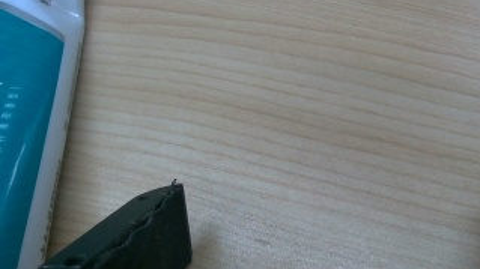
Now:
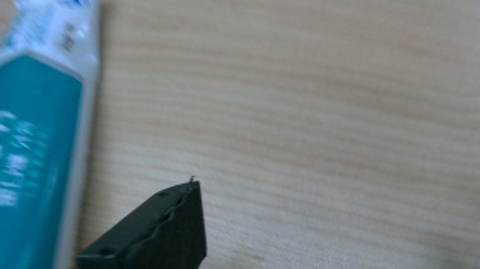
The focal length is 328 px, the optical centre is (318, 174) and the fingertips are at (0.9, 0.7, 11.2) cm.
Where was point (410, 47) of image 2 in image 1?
[433, 11]
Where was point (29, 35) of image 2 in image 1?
out of view
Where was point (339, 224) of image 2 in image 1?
[356, 205]
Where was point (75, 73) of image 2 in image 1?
[55, 30]
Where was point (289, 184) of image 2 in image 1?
[299, 159]
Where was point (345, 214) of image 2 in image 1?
[363, 193]
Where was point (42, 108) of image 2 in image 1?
[15, 68]
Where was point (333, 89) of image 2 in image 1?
[347, 56]
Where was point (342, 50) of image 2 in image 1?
[357, 14]
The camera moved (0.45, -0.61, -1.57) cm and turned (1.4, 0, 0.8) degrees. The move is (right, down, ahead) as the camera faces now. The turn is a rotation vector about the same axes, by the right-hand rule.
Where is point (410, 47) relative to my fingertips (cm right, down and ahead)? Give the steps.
Same point in image 1: (433, 11)
Lens distortion: small
Without the rotation = (433, 11) rotated by (-1.4, 0, -0.8) degrees = (429, 19)
Parallax in y = 19 - 47 = -28 px
Pixels from centre = 19 - 174 = -155 px
Depth = (focal length * move down - pixels from centre * move ahead) / parallax = (328 * (-0.61) - (-155) * (-1.57)) / (-28) = (-200.08 - 243.35) / (-28) = -443.43 / (-28) = 15.8 cm
Right of the camera = (x - centre x) * depth / focal length = (410 - 318) * 15.8 / 328 = 4.4 cm
Down from the camera = (y - centre y) * depth / focal length = (47 - 174) * 15.8 / 328 = -6.1 cm
Offset = (right, down, depth) - fingertips = (4.4, -6.1, 15.8) - (0.9, 0.7, 11.2) = (3.5, -6.8, 4.6) cm
Would the fingertips close on that exact spot? no
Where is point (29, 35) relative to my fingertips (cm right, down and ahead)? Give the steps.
Same point in image 1: out of view, so can't triangulate
Depth by eye ~ 14.1 cm
Right of the camera = (x - centre x) * depth / focal length = (29 - 318) * 14.1 / 328 = -12.4 cm
Down from the camera = (y - centre y) * depth / focal length = (35 - 174) * 14.1 / 328 = -6.0 cm
Offset = (right, down, depth) - fingertips = (-12.4, -6.0, 14.1) - (0.9, 0.7, 11.2) = (-13.3, -6.7, 2.9) cm
Would the fingertips close on that exact spot? no
